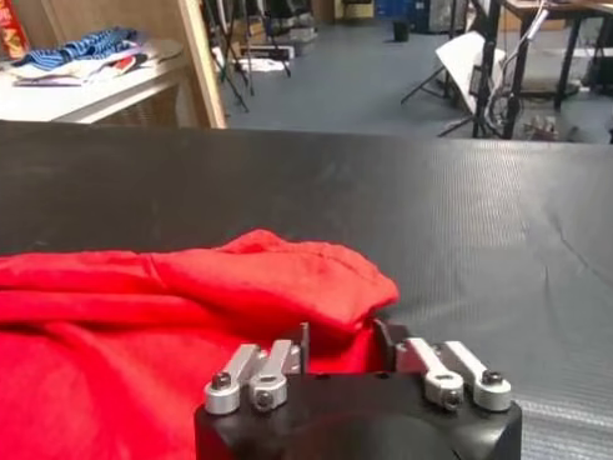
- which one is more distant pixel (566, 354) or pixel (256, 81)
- pixel (256, 81)
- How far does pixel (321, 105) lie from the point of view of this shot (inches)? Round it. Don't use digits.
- one hundred thirty inches
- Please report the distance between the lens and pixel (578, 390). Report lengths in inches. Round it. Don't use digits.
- eight inches
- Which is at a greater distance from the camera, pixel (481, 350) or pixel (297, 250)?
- pixel (297, 250)
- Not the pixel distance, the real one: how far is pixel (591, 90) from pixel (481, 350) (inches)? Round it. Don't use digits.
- one hundred forty-two inches
